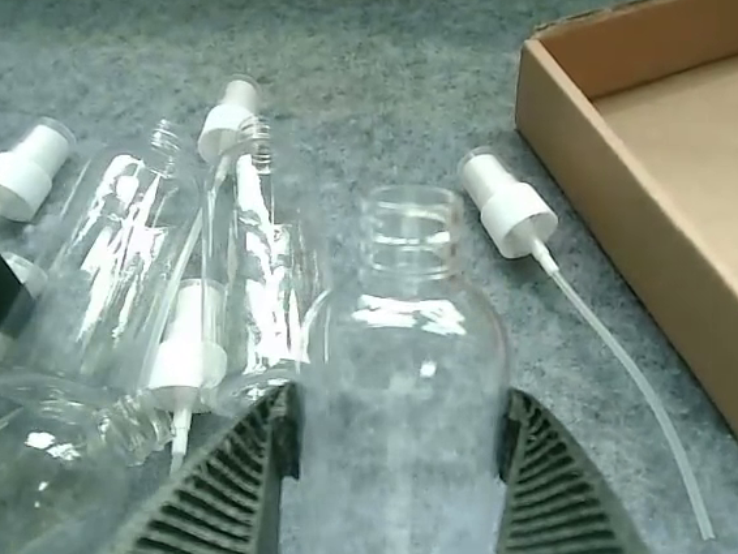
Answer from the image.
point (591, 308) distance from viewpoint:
20.2 cm
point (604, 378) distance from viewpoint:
18.8 cm
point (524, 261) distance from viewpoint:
21.5 cm
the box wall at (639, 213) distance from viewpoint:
18.3 cm
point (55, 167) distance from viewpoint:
25.0 cm
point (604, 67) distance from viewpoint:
24.1 cm
